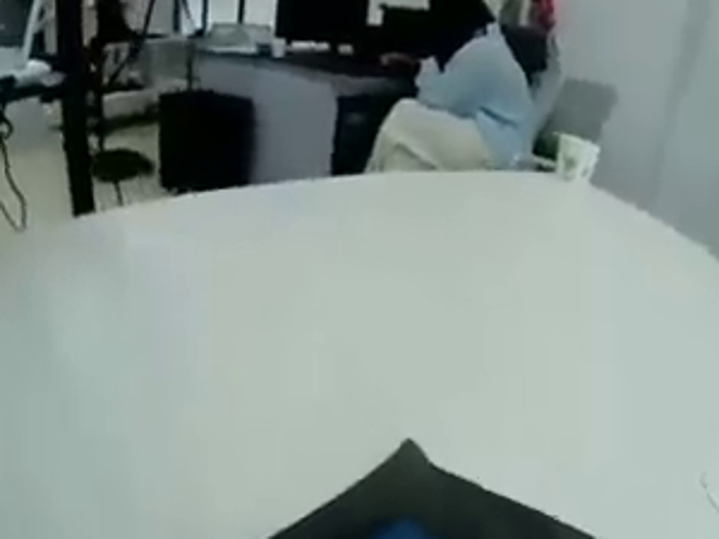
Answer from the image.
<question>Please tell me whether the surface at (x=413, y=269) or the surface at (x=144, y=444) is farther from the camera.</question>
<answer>the surface at (x=413, y=269)</answer>
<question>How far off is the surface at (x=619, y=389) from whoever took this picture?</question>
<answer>290 millimeters</answer>
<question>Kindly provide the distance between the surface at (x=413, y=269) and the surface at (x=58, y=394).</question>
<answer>255 millimeters</answer>
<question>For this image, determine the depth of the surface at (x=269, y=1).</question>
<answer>4796 millimeters</answer>
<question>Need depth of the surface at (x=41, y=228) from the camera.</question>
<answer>361 millimeters</answer>
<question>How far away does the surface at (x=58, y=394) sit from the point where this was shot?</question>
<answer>202 millimeters</answer>
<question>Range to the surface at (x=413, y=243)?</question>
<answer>422 millimeters</answer>
